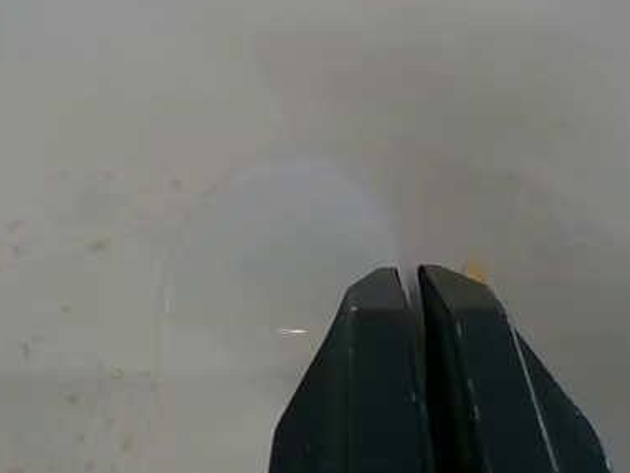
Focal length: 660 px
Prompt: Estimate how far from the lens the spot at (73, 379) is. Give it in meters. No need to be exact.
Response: 0.14 meters.

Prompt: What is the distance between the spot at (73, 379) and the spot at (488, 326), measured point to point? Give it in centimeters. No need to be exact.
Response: 10 centimeters.

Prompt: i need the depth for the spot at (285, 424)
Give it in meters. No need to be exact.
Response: 0.07 meters.

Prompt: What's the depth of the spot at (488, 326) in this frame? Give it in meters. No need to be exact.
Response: 0.07 meters.

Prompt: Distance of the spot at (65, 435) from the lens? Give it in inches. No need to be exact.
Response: 5 inches.

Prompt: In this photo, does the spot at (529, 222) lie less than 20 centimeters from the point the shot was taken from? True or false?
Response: True.

